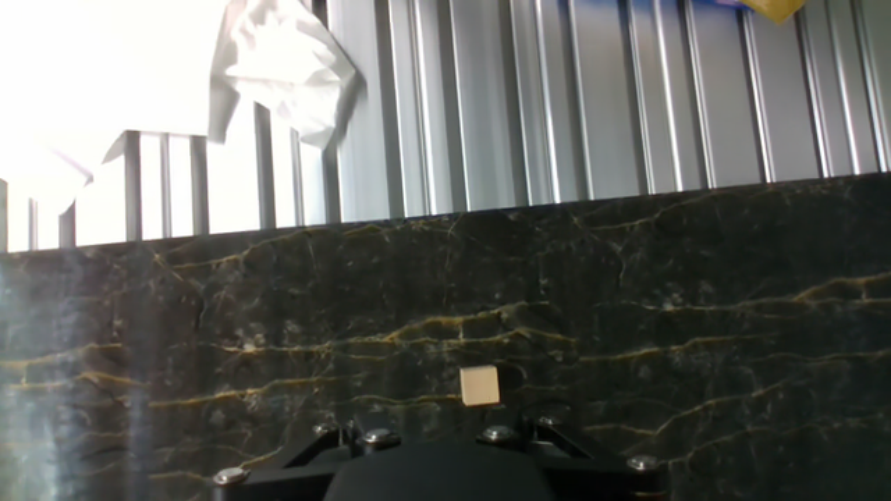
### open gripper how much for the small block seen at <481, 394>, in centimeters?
about 2.2 cm

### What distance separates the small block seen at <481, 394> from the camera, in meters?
about 0.367 m

